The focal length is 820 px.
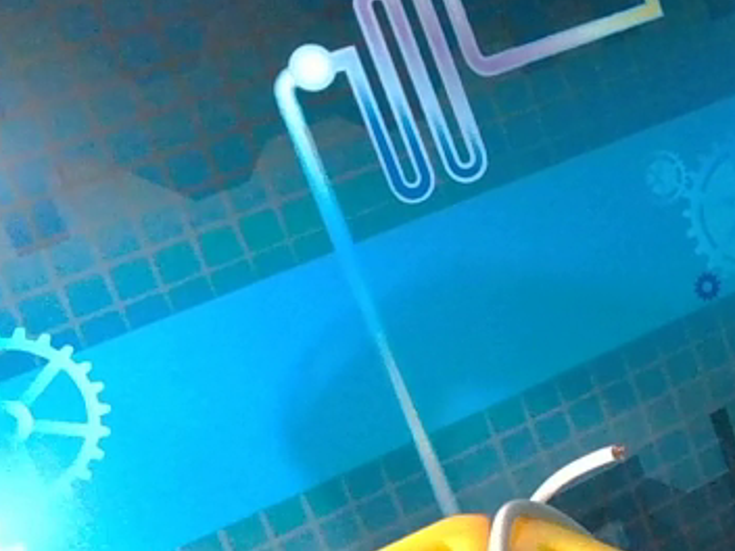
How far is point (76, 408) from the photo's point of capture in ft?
2.368

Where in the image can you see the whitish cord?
(566,474)

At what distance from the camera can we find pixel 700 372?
0.798 meters

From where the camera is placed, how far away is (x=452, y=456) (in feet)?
2.517

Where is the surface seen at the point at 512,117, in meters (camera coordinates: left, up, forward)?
(-0.137, 0.148, 0.757)

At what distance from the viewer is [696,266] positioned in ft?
2.597

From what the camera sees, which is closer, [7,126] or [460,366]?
[7,126]

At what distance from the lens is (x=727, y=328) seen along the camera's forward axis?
800 mm

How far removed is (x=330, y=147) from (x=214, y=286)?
0.158 meters

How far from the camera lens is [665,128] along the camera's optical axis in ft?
2.555

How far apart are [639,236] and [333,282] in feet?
0.997

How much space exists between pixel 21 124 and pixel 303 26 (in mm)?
242

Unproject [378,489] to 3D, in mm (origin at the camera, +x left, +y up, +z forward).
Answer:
(-12, -196, 760)

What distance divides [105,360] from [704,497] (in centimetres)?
59.0

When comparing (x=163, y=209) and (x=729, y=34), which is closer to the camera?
(x=163, y=209)

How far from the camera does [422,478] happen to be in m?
0.764

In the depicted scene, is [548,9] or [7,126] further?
[548,9]

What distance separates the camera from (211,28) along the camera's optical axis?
28.17 inches
